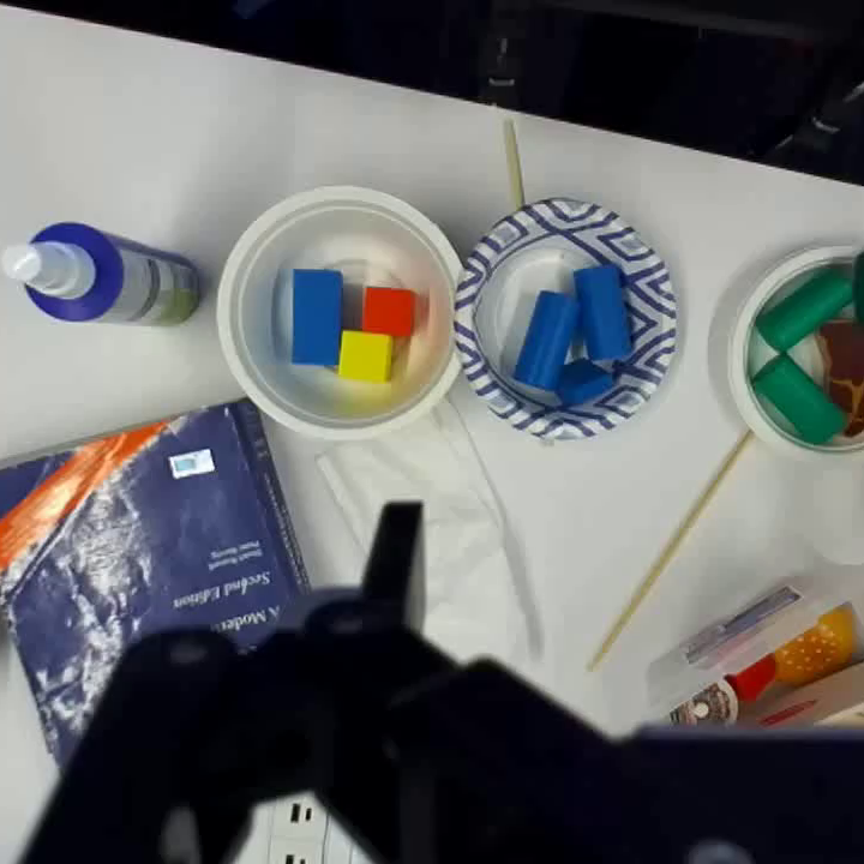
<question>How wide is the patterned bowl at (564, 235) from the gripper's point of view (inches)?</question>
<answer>6.0 inches</answer>
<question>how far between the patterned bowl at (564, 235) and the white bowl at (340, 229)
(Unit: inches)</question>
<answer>5.8 inches</answer>
